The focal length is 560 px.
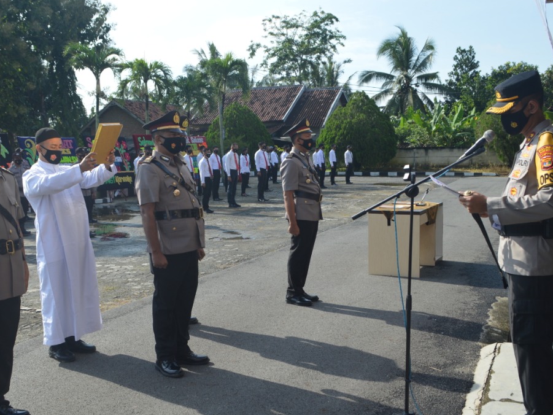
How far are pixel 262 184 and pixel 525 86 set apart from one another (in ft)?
53.9

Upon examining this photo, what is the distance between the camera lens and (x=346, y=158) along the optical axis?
26.3 metres

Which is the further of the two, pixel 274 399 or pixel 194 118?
pixel 194 118

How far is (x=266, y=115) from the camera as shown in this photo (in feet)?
136

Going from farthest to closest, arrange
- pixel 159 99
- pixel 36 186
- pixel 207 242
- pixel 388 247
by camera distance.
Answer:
1. pixel 159 99
2. pixel 207 242
3. pixel 388 247
4. pixel 36 186

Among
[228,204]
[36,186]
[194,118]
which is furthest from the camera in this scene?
[194,118]

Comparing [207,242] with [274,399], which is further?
[207,242]

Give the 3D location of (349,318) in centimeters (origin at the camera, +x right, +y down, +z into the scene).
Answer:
(75, 115, 580)

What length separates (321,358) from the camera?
475 cm

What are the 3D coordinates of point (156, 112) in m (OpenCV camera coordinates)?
(-8.57, -6.82, 39.59)

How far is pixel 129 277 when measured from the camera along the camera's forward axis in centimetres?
798

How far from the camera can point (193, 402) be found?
3941 millimetres

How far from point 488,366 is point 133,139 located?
17707 millimetres

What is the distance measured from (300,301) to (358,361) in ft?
5.70

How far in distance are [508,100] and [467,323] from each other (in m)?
2.96

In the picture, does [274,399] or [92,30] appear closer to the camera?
[274,399]

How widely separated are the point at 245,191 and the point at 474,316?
56.8 feet

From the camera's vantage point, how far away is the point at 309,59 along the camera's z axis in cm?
5246

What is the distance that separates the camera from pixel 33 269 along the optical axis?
8785 millimetres

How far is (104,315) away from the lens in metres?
6.03

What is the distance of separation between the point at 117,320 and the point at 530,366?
4.11m

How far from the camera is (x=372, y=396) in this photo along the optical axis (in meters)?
4.00

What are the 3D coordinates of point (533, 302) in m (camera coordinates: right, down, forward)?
(1.45, 0.54, 3.22)
